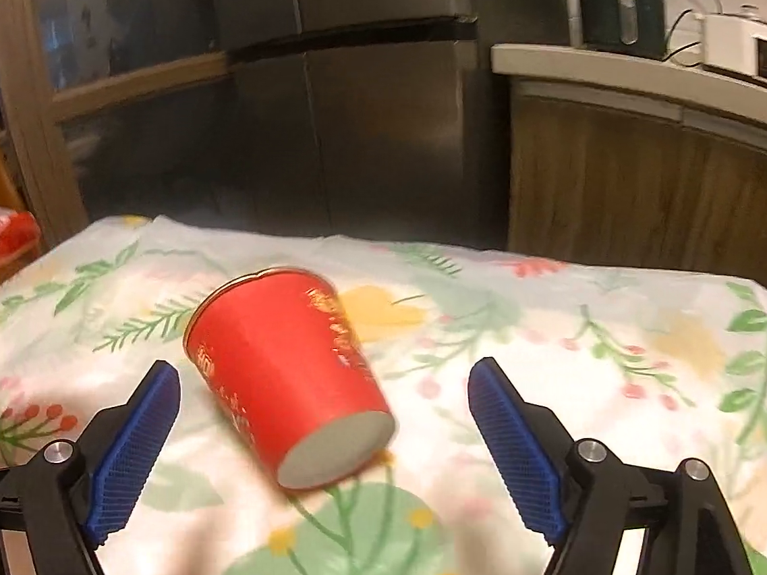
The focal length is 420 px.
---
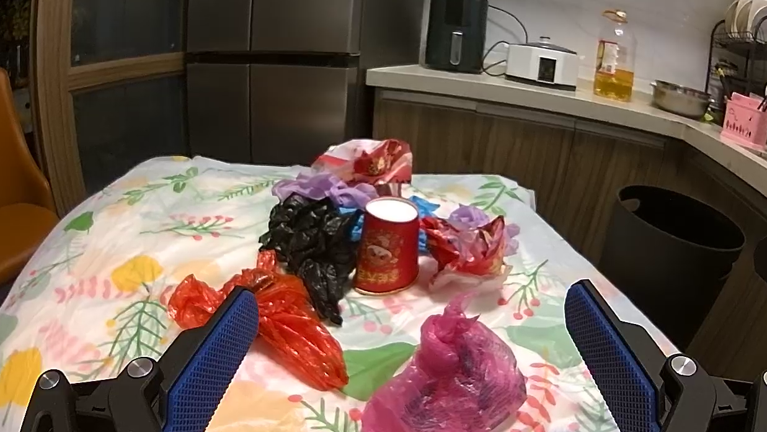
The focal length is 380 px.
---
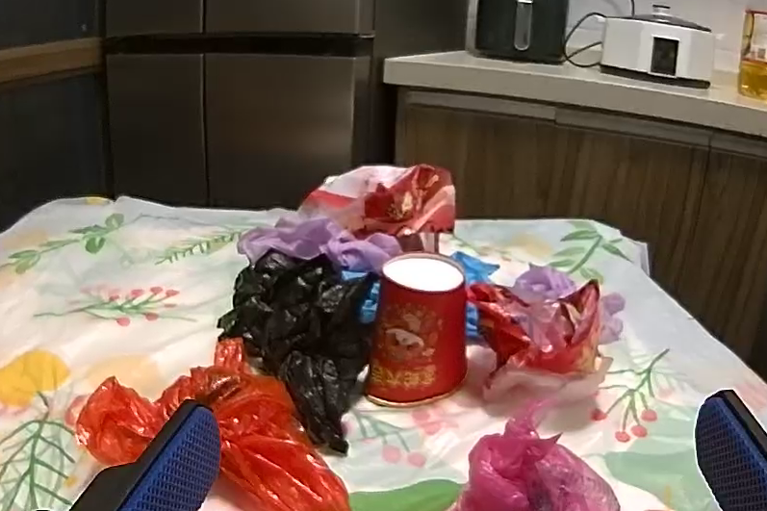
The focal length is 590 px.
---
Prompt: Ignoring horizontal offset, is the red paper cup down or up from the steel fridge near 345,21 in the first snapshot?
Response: down

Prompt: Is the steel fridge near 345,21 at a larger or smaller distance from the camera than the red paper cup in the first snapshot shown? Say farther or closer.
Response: farther

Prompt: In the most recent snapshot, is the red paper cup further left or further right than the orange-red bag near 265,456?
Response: right

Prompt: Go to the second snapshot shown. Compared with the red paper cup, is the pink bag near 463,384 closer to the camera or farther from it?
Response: closer

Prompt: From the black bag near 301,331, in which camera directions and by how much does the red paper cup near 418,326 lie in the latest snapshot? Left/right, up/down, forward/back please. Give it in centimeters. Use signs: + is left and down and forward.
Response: (-7.0, -0.3, +1.0)

